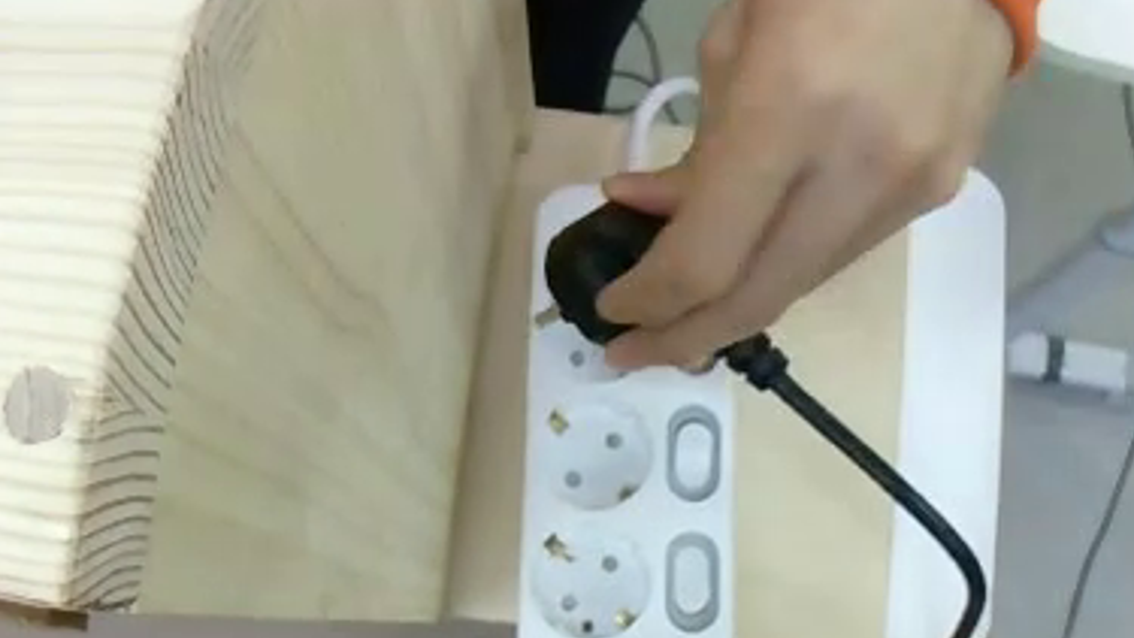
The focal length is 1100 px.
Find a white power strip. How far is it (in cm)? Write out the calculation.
Location: (633, 548)
Endpoints: (527, 447), (733, 447)
Size in the image = 733 - 527 = 206 px
True size ≈ 6.7 cm
Distance from the camera = focal length * true size / size in the image = 1100 * 6.7 / 206 = 35.8 cm
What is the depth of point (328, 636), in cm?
41.7
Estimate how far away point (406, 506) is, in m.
0.289
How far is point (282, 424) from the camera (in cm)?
16.3
